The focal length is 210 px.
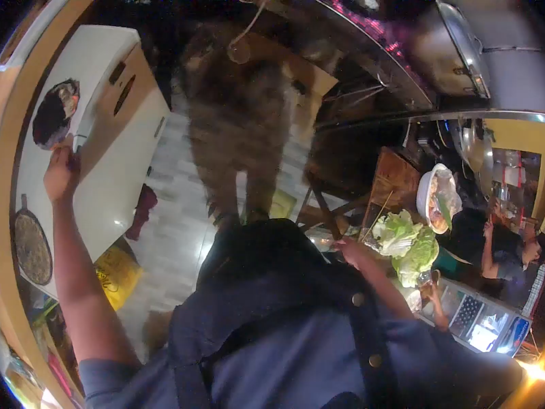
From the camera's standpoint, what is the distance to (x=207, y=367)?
139 millimetres

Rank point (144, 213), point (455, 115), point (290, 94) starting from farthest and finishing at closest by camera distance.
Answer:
point (290, 94) → point (144, 213) → point (455, 115)

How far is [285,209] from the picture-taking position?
131.7 centimetres

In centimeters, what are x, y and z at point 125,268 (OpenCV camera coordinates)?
(-78.2, 32.7, 87.2)

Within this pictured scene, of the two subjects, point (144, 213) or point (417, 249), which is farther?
point (144, 213)

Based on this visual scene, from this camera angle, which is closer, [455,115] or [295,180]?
[455,115]

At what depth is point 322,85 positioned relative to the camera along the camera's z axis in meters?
1.256

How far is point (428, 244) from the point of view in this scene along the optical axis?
619 mm

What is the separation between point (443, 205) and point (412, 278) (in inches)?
14.30

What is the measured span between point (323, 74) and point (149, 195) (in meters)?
1.362

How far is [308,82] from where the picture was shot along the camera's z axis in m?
1.249

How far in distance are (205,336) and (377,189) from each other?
0.735 m

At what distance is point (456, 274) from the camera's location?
151.8cm

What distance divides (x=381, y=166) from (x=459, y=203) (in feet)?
1.793

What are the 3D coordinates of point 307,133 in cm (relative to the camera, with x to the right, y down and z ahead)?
(22.4, -46.0, 129.7)

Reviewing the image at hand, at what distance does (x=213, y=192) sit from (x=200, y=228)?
0.225 meters

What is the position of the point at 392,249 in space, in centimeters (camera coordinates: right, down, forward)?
(45.2, 16.6, 68.7)

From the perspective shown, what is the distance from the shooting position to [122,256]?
0.860 m

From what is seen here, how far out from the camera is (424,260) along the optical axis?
24.70 inches

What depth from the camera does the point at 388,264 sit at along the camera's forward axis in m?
0.765

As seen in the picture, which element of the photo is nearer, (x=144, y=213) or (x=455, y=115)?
(x=455, y=115)

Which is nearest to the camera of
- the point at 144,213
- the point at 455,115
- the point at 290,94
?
the point at 455,115

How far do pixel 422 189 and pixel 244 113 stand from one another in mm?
1051
